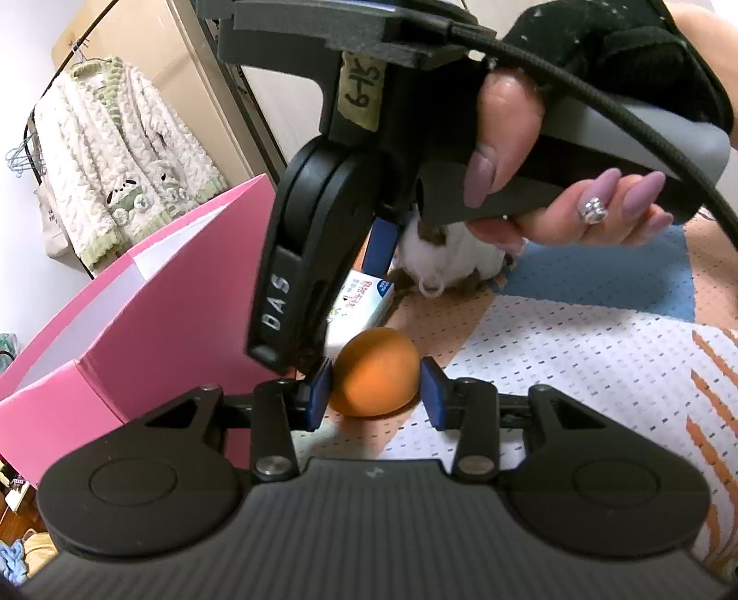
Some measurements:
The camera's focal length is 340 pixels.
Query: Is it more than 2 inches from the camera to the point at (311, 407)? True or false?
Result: true
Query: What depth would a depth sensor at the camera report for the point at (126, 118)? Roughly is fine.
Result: roughly 30 inches
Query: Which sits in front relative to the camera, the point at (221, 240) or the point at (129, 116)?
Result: the point at (221, 240)
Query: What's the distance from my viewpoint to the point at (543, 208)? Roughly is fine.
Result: roughly 4 inches
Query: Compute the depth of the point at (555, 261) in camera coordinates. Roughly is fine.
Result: roughly 8 inches
